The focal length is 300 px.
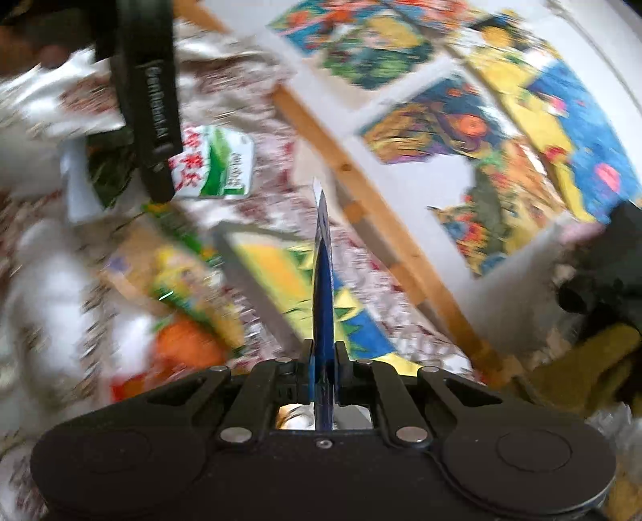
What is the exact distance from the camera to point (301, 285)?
1.608 ft

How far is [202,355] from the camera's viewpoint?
0.649ft

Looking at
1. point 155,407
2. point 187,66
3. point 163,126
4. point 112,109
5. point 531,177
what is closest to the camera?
point 155,407

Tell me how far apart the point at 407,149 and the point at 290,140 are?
332 mm

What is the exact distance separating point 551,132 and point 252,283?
0.91 meters

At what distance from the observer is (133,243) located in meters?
0.23

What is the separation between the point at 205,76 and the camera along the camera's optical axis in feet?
1.61

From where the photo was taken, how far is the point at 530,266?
0.71 meters

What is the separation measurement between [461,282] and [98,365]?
81.1 centimetres

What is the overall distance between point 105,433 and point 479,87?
38.93 inches

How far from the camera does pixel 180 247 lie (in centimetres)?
29.2

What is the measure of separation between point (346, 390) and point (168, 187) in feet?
0.42

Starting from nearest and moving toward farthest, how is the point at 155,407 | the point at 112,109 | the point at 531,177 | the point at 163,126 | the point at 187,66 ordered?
1. the point at 155,407
2. the point at 163,126
3. the point at 112,109
4. the point at 187,66
5. the point at 531,177

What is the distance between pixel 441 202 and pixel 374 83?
40.4cm

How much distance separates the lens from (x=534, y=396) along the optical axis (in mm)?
321

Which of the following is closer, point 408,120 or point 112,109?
point 112,109

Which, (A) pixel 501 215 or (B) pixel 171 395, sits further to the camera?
(A) pixel 501 215

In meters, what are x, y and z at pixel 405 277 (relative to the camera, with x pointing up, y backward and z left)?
(-0.002, -0.741, -0.204)

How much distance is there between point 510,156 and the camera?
679 millimetres

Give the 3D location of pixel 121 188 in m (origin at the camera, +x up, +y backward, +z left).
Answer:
(0.053, -0.145, 0.122)

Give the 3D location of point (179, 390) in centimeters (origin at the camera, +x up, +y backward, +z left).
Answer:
(-3.2, -7.3, 4.1)

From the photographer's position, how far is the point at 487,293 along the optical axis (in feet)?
2.46

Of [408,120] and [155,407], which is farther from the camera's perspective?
[408,120]
